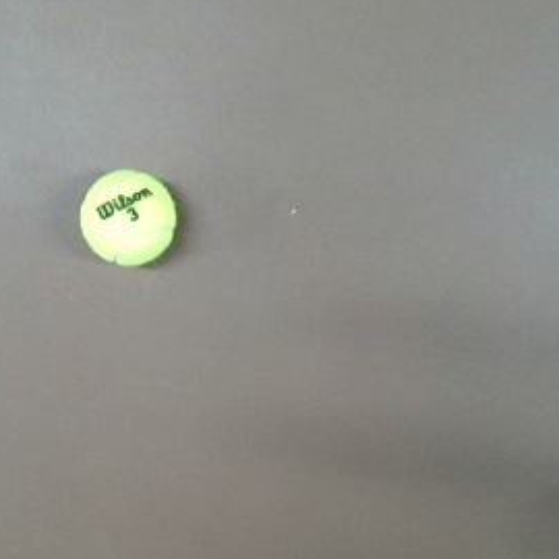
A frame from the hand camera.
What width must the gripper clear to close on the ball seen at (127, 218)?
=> 6.7 centimeters.
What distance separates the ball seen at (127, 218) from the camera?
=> 56.0 centimeters.
